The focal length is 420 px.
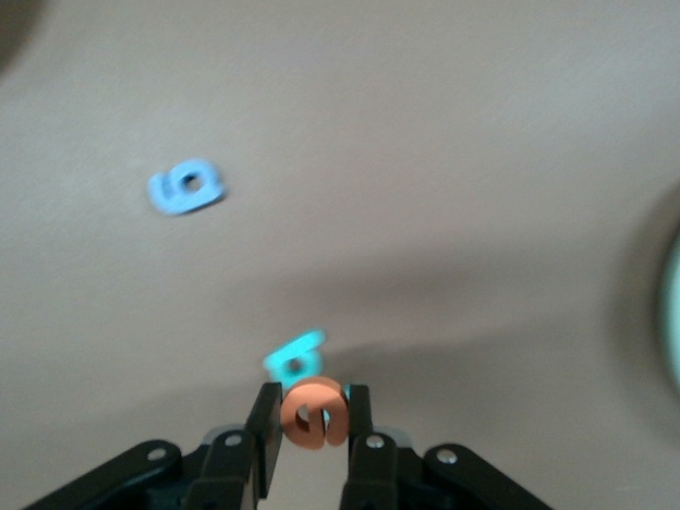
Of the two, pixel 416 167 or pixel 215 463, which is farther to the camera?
pixel 416 167

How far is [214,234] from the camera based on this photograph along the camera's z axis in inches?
9.06

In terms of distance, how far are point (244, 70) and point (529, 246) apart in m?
0.188

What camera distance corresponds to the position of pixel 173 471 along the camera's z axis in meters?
0.108

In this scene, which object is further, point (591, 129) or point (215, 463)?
point (591, 129)

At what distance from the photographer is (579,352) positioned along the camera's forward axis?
0.830 feet

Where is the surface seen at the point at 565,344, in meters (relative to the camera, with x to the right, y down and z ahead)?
(0.136, 0.054, 0.252)

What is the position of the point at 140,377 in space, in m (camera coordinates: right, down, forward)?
(-0.110, 0.068, 0.232)

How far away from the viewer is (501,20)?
23.5cm

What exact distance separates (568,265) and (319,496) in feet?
0.660

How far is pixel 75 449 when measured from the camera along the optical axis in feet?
0.760

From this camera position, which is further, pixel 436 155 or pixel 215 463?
pixel 436 155

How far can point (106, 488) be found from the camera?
0.098 meters

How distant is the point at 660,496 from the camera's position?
0.265 metres

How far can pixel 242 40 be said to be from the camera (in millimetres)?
224

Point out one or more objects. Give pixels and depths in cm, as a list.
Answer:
- teal letter (295, 356): 23.4 cm

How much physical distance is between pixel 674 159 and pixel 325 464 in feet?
0.906

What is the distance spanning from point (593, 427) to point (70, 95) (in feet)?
1.166
